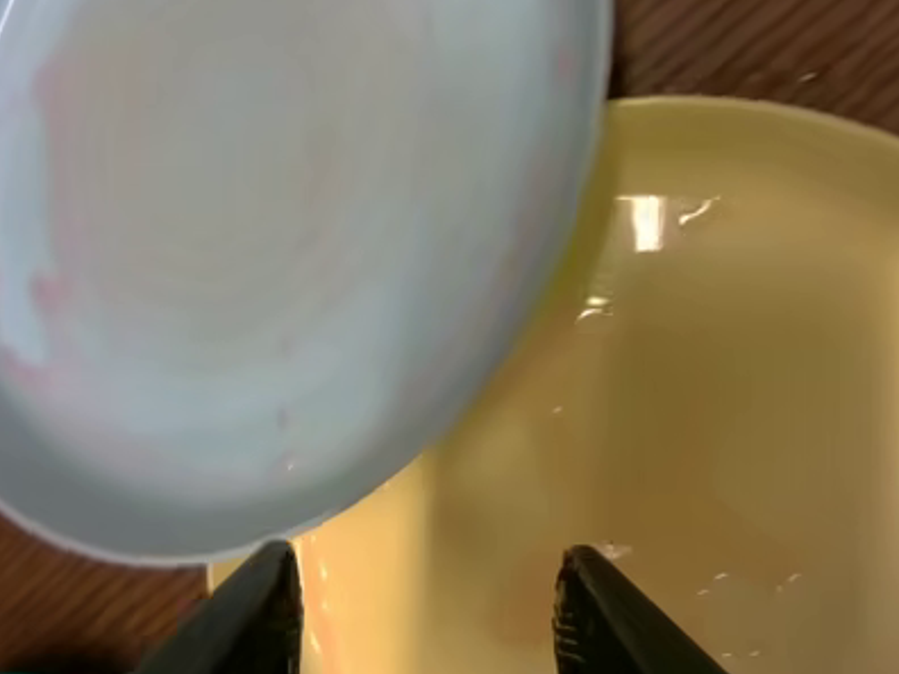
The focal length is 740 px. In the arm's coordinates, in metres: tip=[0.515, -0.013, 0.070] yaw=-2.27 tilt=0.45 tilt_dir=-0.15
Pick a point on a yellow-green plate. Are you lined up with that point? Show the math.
Yellow-green plate: at (795, 409)
Spot straight below the gripper: (503, 461)
Error right in the image ≈ 0.058 m
Error up in the image ≈ 0.013 m
Image right, in the arm's axes = (cos(yaw), sin(yaw)) = (cos(-2.27), sin(-2.27)) = (-0.644, -0.765)
Image up, in the arm's axes = (-sin(yaw), cos(yaw)) = (0.765, -0.644)
Move = error right × image right + error up × image up = 0.058 × (-0.644, -0.765) + 0.013 × (0.765, -0.644) = (-0.027, -0.053) m
Goal = tip + move = (0.515, -0.013) + (-0.027, -0.053) = (0.488, -0.066) m
Length of the move = √((-0.027)² + (-0.053)²) = 0.059 m
Lined up (within 0.02 m)? 0.059 ≥ 0.02, so no
